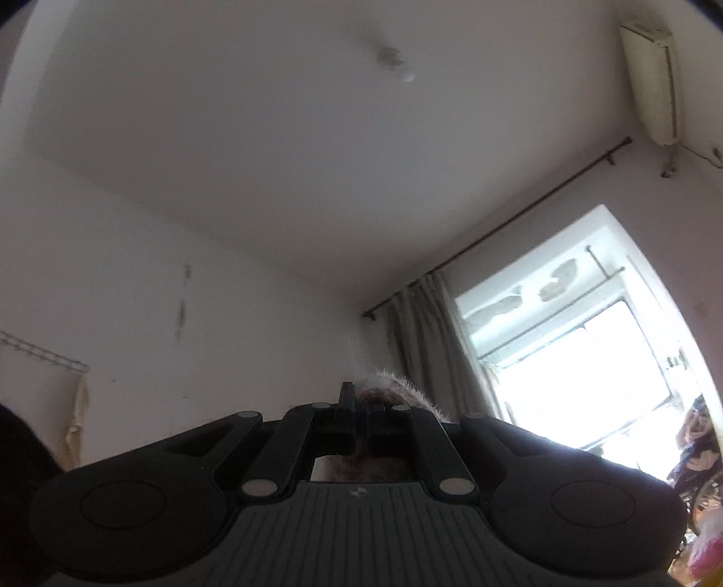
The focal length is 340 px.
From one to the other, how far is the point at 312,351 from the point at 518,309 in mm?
1997

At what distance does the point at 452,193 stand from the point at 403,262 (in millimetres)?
549

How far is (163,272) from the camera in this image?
129.2 cm

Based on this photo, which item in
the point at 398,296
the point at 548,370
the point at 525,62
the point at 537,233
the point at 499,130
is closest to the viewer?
the point at 525,62

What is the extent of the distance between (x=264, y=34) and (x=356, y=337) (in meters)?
1.79

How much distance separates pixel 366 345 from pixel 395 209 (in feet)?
3.07

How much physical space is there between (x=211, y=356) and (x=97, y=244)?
0.71 metres

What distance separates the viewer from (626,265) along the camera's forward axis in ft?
6.69

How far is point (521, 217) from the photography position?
1.79 meters

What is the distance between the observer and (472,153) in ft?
4.73

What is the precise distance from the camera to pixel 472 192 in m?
1.66

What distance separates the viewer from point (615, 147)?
1403 millimetres

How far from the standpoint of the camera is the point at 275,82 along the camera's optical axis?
1012 mm

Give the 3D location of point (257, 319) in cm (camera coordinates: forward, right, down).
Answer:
(162.0, -52.3, 3.8)

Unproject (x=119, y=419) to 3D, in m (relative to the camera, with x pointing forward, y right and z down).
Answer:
(0.854, -0.804, 0.357)

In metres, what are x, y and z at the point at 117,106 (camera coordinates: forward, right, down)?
(0.877, -0.976, -0.821)

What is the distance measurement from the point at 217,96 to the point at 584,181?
1.93m

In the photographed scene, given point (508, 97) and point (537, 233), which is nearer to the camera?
point (508, 97)

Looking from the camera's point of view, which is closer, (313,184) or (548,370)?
(313,184)

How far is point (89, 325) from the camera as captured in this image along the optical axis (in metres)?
0.91

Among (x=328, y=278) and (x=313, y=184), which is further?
(x=328, y=278)

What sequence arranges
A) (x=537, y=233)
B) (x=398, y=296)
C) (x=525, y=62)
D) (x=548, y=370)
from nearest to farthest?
(x=525, y=62), (x=537, y=233), (x=398, y=296), (x=548, y=370)

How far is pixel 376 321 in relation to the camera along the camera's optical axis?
2314 mm
